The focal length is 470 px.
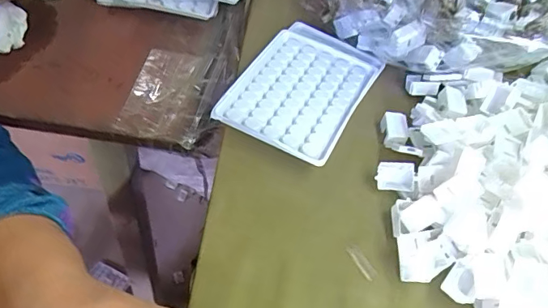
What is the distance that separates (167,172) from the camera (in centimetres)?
111.3

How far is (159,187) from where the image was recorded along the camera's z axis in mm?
1188

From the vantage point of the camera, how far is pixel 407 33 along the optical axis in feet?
1.22

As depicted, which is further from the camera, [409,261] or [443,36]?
[443,36]

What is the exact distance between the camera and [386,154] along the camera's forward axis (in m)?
0.35

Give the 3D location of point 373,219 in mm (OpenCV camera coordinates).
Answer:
(70, 46, 333)

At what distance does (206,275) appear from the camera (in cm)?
29.5

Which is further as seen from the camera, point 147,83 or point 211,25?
point 211,25

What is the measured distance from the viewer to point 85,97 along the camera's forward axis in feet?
1.38

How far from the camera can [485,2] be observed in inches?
15.06

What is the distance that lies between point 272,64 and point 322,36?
65 mm

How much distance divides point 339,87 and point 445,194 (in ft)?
0.41

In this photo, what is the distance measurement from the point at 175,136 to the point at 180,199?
0.80 metres

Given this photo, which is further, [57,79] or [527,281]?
[57,79]

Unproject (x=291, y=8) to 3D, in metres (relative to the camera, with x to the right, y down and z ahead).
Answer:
(0.017, -0.140, 0.455)

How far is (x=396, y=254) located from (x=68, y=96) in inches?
12.11

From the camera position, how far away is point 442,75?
1.280 feet

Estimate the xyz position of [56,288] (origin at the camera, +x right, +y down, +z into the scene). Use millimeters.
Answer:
(-103, 63, 224)

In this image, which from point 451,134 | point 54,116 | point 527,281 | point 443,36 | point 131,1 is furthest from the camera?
point 131,1

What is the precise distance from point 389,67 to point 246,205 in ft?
0.60

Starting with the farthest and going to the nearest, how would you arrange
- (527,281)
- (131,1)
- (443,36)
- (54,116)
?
(131,1) > (54,116) > (443,36) > (527,281)

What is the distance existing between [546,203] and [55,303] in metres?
0.28

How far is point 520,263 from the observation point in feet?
0.94
